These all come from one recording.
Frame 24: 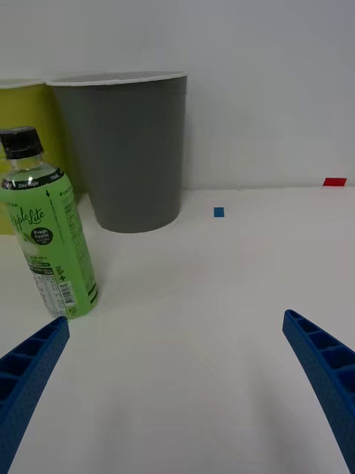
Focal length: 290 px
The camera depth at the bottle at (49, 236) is 27 centimeters.
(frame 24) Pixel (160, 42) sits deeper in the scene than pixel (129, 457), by 27 centimeters.
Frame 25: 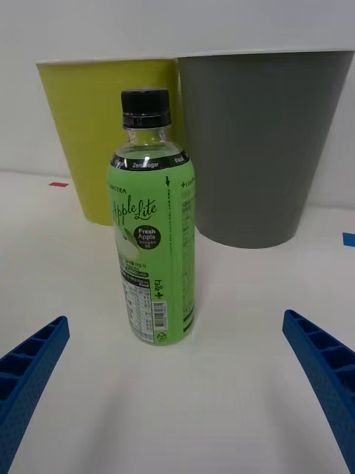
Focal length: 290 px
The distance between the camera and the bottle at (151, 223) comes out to 20 centimeters.
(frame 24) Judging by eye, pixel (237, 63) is 50 centimeters from the camera.
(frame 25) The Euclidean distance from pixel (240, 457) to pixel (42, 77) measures 45 centimeters.
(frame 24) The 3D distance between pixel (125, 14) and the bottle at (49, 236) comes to 41 centimeters.
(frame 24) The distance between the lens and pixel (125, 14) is 47 centimeters.
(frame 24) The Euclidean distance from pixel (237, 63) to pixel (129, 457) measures 56 centimeters.
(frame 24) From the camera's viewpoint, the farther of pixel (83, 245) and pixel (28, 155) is pixel (83, 245).
